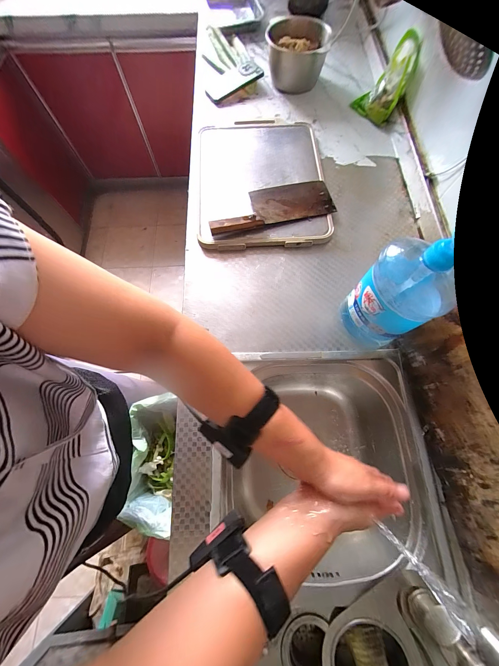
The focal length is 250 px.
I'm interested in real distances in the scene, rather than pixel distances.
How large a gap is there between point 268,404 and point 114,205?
1537 millimetres

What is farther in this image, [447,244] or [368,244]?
[368,244]

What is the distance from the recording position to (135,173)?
1.428 meters

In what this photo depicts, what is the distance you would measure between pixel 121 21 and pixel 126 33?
0.102 ft

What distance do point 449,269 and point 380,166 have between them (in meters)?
0.455

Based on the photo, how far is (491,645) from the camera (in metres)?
0.159

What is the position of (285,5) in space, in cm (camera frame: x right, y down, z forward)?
(10.5, -94.4, 73.1)

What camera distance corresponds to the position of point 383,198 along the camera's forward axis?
0.590m

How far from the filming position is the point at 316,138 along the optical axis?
64.2 cm

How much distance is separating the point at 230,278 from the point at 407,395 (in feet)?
1.329

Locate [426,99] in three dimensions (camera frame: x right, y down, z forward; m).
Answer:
(0.370, -0.485, 0.527)

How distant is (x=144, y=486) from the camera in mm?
567

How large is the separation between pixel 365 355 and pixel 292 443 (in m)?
0.287

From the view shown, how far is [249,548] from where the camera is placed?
244mm

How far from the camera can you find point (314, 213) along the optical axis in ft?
1.847

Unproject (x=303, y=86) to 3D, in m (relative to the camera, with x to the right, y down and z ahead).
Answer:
(0.144, -0.653, 0.670)

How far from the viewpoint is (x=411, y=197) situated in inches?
22.66

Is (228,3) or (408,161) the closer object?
(408,161)

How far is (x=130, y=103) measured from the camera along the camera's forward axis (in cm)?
105.7

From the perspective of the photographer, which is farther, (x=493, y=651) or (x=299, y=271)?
(x=299, y=271)

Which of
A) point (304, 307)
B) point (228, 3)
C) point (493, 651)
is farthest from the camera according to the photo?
point (228, 3)

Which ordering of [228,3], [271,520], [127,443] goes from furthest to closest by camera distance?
1. [228,3]
2. [127,443]
3. [271,520]

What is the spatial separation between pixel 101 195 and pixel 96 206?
67mm
